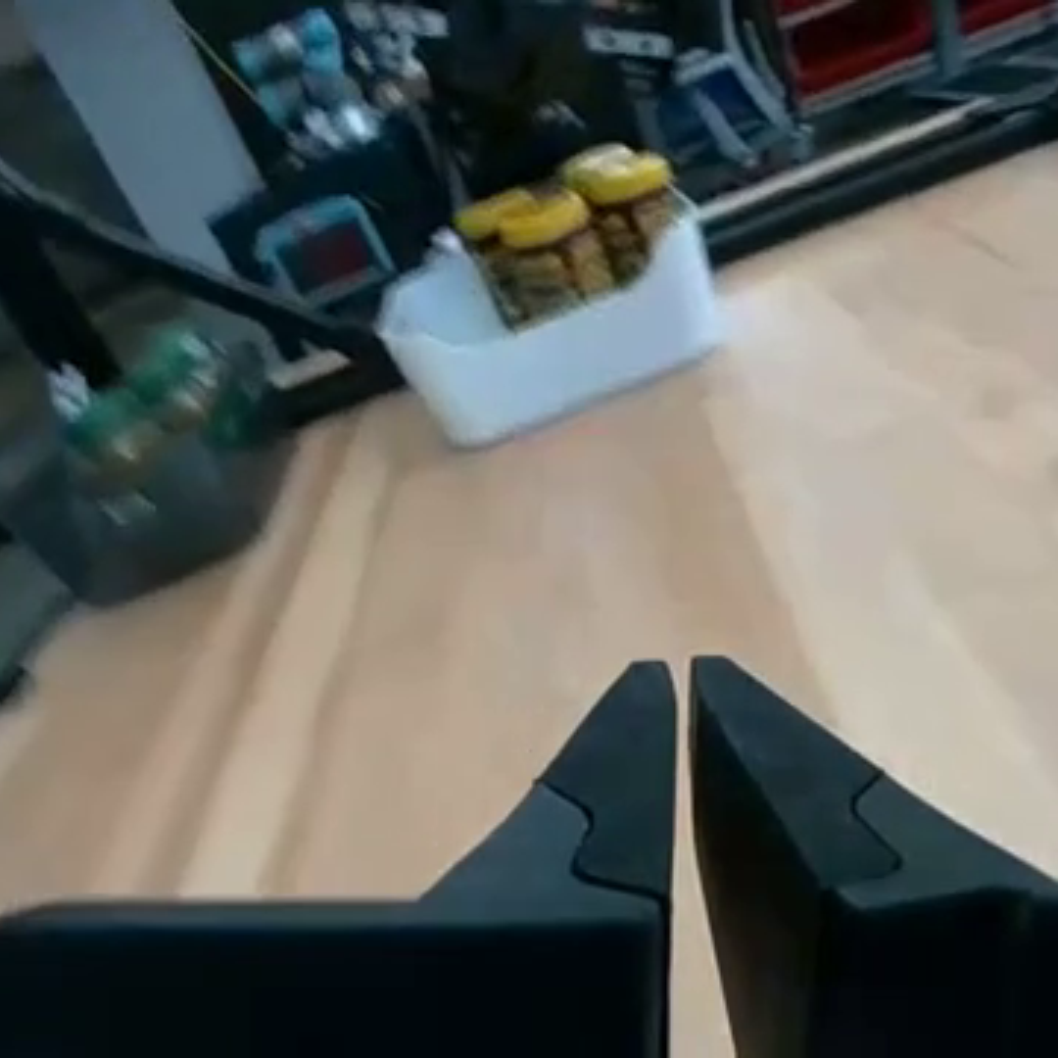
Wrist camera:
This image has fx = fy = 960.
the jar at (556, 254) width (real) - 0.054 metres
Distance (the white tray at (504, 380), the jar at (556, 254)) - 0.077 metres
depth of the white tray - 0.553 metres
